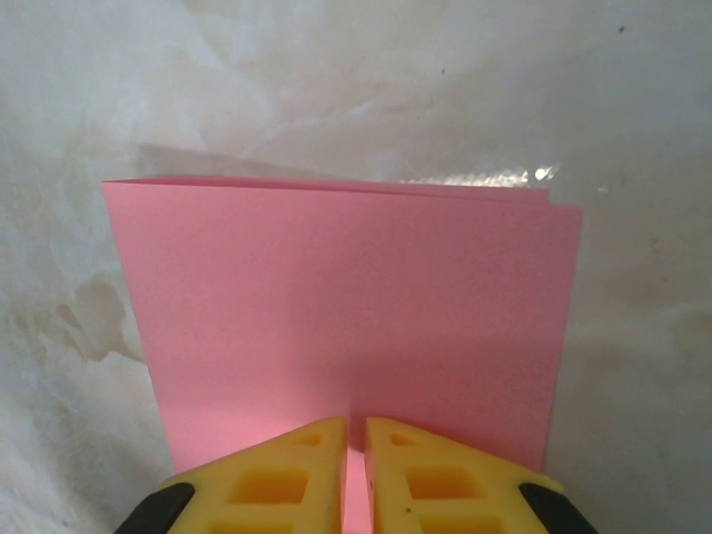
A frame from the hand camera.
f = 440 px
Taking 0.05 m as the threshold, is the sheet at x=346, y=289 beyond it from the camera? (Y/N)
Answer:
Y
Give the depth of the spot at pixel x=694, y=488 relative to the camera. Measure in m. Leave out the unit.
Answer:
0.065
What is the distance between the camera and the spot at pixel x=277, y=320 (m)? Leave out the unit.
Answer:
0.091
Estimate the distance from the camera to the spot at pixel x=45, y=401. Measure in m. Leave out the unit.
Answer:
0.172
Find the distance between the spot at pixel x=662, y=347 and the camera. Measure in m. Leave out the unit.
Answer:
0.063
